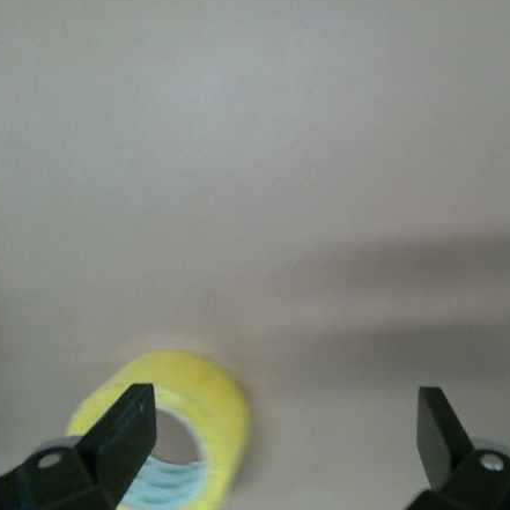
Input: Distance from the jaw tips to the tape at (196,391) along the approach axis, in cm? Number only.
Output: 11.3
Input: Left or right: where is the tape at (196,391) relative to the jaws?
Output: left
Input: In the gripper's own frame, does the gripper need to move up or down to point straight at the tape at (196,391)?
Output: down
